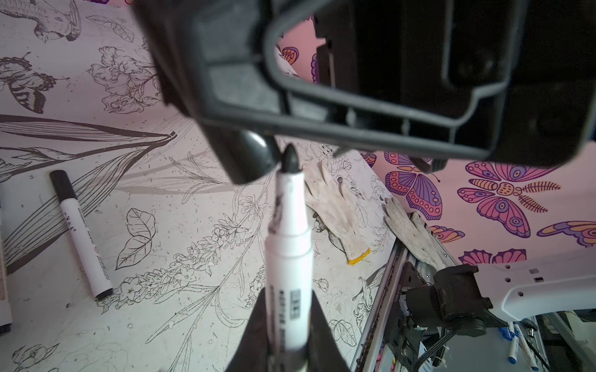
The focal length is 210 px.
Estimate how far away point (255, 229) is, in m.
0.330
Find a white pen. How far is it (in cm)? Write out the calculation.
Pixel: (102, 288)
Edge pixels: (57, 170), (105, 297)
Apparent size = √((105 − 57)² + (297 − 170)²) = 136 px
Real size ≈ 13.8 cm
Depth = focal length × real size ÷ apparent size = 210 × 13.8 ÷ 136 = 21.3 cm
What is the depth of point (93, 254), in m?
0.208
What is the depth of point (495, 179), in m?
0.514
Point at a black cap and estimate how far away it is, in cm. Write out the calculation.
Pixel: (59, 176)
Edge pixels: (56, 170), (67, 198)
Apparent size = √((67 − 56)² + (198 − 170)²) = 30 px
Real size ≈ 3.3 cm
Depth = focal length × real size ÷ apparent size = 210 × 3.3 ÷ 30 = 23.1 cm
